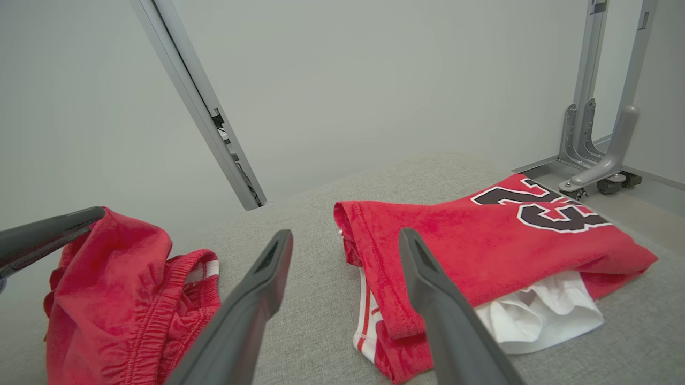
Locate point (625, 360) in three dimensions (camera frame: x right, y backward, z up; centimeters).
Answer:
(15.9, -13.8, -8.2)

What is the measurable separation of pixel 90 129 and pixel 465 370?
0.796 m

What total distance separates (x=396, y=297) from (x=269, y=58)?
1.973 ft

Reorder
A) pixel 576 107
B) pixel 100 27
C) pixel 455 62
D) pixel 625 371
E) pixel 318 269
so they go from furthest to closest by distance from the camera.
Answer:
pixel 576 107
pixel 455 62
pixel 100 27
pixel 318 269
pixel 625 371

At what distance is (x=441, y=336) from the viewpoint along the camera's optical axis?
0.216ft

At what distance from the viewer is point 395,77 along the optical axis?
646 mm

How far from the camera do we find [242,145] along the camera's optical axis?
0.656 m

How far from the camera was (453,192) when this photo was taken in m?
0.321

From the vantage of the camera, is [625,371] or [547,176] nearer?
[625,371]

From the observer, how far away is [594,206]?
0.715m

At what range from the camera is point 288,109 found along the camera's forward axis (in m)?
0.636

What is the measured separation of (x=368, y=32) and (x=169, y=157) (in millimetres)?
544

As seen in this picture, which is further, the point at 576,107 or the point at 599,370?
the point at 576,107

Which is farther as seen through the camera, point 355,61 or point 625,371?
point 355,61

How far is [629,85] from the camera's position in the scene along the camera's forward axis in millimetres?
596

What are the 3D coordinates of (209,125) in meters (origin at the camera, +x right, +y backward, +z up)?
(-0.312, -0.617, 0.208)

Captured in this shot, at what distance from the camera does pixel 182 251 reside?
1.194 feet

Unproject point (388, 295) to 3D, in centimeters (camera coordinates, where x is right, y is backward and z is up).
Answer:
(2.9, -16.8, -5.2)

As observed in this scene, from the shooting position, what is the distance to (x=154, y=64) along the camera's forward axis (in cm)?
53.3

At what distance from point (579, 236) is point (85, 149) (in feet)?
2.804

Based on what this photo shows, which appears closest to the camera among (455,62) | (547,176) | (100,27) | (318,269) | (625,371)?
(625,371)

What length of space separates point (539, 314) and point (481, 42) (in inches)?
28.46

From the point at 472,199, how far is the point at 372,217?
0.387 ft
